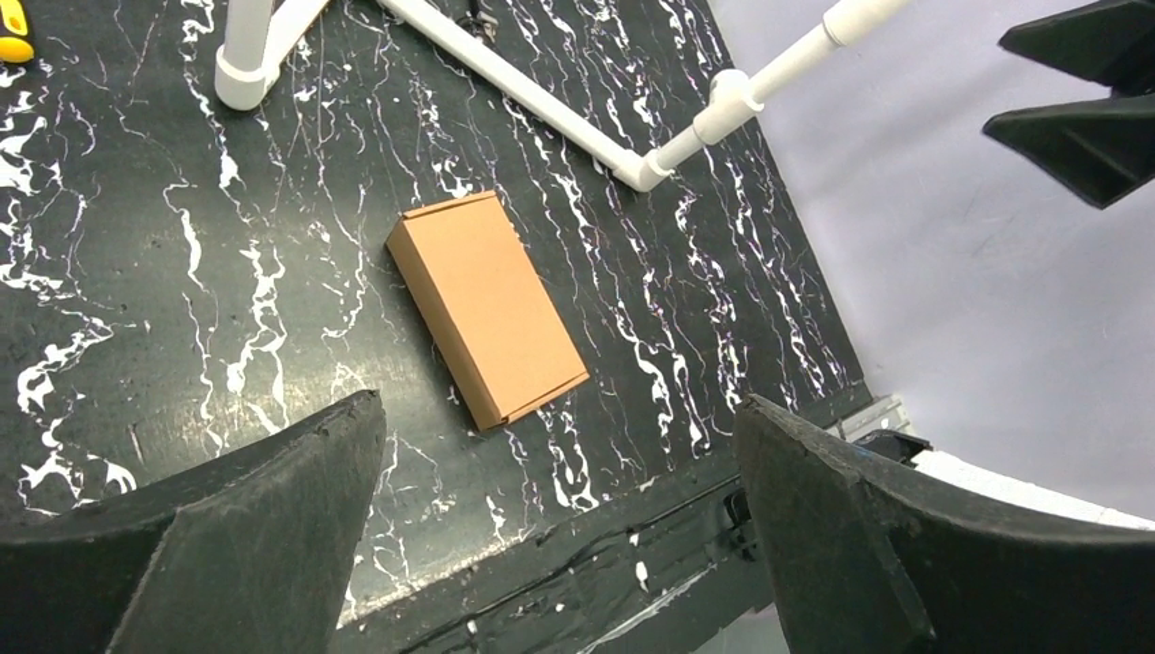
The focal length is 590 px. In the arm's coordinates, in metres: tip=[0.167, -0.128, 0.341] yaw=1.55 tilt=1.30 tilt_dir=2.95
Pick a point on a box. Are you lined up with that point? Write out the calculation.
Box: pixel (503, 341)
Spot straight below the gripper: (308, 503)
Error right in the picture ≈ 0.117 m
Error up in the picture ≈ 0.128 m
Picture right, in the arm's axes = (cos(yaw), sin(yaw)) = (cos(1.55), sin(1.55)) = (0.021, 1.000)
Picture up, in the arm's axes = (-sin(yaw), cos(yaw)) = (-1.000, 0.021)
Move = error right × picture right + error up × picture up = 0.117 × (0.021, 1.000) + 0.128 × (-1.000, 0.021) = (-0.126, 0.120) m
Goal = tip + move = (0.167, -0.128) + (-0.126, 0.120) = (0.041, -0.008) m
Distance to move = √((-0.126)² + 0.120²) = 0.174 m
Lined up (within 0.02 m)? 0.174 ≥ 0.02, so no
